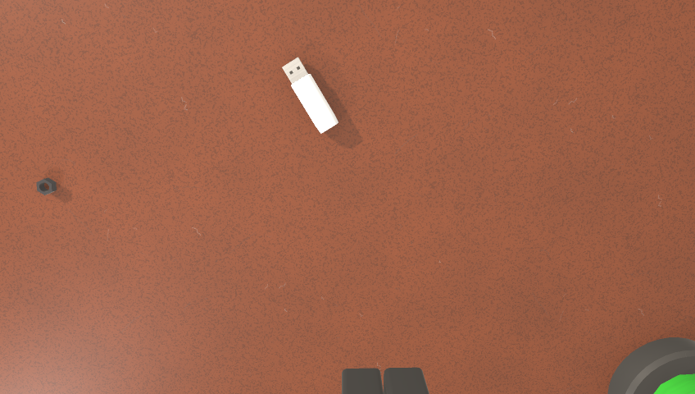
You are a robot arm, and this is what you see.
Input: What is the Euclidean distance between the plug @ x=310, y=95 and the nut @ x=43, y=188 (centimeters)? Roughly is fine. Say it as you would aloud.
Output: Nineteen centimetres.
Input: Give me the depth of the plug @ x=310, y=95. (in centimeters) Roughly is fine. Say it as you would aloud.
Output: Twenty-seven centimetres.
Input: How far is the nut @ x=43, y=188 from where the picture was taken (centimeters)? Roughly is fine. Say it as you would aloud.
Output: Twenty-nine centimetres.
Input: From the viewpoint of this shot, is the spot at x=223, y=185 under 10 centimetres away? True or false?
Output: False.
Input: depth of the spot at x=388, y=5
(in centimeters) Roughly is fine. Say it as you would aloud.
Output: Twenty-seven centimetres.
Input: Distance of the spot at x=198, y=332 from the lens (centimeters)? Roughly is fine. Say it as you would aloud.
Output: Thirty-two centimetres.
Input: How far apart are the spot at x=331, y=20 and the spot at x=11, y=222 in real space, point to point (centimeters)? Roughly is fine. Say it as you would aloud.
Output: Twenty-six centimetres.
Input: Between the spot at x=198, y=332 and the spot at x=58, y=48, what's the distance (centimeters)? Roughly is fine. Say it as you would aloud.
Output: Twenty-one centimetres.
